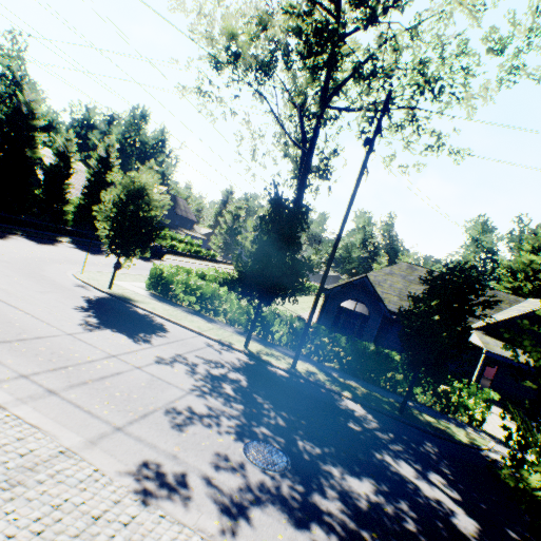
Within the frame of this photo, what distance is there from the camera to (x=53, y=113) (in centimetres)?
3312

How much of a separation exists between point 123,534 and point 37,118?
32572 mm

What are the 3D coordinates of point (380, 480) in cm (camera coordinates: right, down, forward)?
(271, 520, 796)

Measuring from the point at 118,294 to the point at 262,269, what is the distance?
7935 mm

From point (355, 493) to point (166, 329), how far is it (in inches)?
391

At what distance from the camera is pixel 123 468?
573cm

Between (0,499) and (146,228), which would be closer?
(0,499)

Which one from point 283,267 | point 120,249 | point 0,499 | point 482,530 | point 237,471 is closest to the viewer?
point 0,499

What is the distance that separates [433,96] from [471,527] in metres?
16.5

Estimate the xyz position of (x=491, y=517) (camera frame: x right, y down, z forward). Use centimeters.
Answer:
(551, 615, 791)

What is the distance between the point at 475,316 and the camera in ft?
38.5

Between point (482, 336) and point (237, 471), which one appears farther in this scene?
point (482, 336)

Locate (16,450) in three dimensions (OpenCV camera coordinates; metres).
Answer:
(-4.12, 2.94, 5.34)

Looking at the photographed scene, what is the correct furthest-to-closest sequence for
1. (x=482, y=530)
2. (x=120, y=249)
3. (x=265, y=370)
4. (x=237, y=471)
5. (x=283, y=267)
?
(x=120, y=249) → (x=283, y=267) → (x=265, y=370) → (x=482, y=530) → (x=237, y=471)

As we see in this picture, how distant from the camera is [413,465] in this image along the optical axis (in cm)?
931

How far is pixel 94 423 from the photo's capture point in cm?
671

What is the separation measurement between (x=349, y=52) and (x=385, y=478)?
61.3 feet

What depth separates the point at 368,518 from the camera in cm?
644

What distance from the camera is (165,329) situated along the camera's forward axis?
14.3 metres

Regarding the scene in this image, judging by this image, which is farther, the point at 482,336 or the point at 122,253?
the point at 482,336

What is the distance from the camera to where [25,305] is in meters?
11.9

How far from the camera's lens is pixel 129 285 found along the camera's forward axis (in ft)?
66.0

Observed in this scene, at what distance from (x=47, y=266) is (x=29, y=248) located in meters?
4.49
